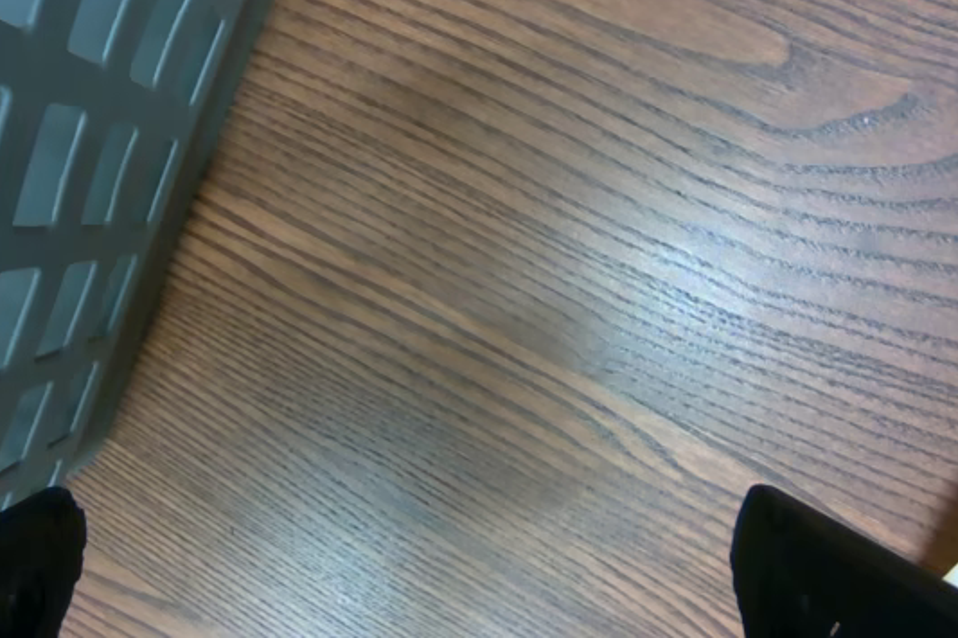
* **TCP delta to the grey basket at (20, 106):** 7.8 cm to the left, 5.8 cm up and 5.9 cm forward
